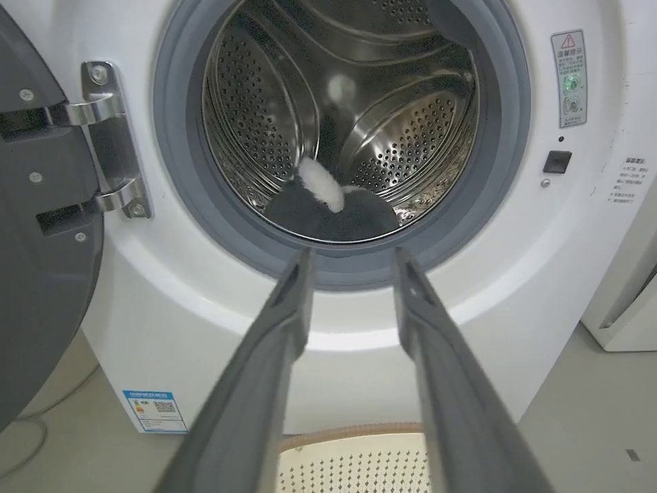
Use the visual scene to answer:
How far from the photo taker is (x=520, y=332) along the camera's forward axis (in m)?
0.41

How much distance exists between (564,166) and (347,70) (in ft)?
1.46

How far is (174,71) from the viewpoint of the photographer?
28.1 cm

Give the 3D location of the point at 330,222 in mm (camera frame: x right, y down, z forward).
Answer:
(2, -35, 490)

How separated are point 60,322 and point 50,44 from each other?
22.6 centimetres

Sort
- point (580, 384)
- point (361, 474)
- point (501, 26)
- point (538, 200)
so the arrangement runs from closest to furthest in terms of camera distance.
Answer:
point (501, 26) → point (538, 200) → point (361, 474) → point (580, 384)

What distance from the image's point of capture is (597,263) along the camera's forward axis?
34.5 cm

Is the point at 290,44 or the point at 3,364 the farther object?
the point at 290,44

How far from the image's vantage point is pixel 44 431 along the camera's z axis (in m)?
0.59

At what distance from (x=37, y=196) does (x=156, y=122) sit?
0.11 m

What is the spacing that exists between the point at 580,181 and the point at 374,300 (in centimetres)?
25.7

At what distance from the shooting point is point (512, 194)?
1.081 feet

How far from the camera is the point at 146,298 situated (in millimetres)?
390

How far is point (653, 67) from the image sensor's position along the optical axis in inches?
9.44

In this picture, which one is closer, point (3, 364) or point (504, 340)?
point (3, 364)

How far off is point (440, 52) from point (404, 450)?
25.77 inches

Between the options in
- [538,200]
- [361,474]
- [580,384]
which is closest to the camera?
[538,200]

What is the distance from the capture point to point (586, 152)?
29.8cm

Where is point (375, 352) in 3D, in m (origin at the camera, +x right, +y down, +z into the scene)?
(0.059, 0.134, 0.427)

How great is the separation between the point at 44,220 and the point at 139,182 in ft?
0.27

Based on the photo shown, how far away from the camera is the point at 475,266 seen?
378mm

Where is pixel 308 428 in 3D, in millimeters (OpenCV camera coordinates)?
(-30, 282, 532)
